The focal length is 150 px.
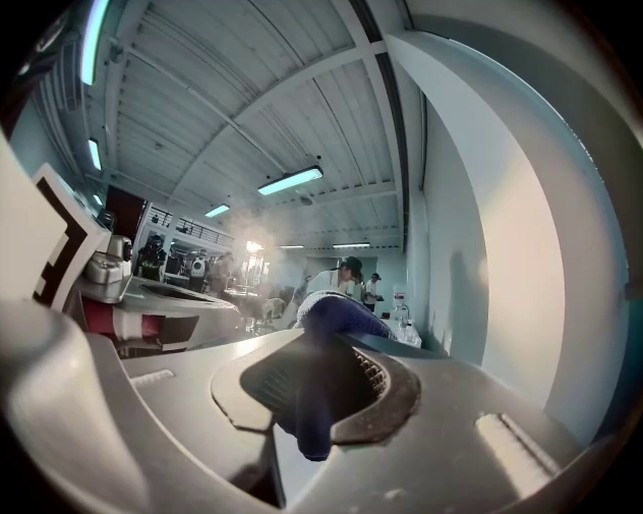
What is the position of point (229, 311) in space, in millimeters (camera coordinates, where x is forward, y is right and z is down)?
(117, -80, 48)

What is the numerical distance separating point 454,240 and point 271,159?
2.189m

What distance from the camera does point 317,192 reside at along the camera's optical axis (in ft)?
9.382

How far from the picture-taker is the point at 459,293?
683 millimetres

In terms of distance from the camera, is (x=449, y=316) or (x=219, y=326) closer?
(x=219, y=326)

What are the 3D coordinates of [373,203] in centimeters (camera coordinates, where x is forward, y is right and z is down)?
(290.9, 105.9, -108.7)

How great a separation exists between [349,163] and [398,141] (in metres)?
0.788

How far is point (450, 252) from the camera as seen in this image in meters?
0.889

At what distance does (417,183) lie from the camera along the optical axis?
1821 mm

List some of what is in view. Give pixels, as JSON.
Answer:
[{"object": "blue cloth", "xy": [331, 347]}]

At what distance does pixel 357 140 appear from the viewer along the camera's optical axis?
5.468ft

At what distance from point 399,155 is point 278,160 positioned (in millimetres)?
1734

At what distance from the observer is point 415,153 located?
138.8 centimetres

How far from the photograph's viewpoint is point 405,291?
2515 millimetres

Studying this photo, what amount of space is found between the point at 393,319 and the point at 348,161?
2698 millimetres

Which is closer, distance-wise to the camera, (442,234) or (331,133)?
(442,234)

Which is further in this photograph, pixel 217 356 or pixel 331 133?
pixel 331 133

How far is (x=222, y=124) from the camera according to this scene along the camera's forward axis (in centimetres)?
139.7
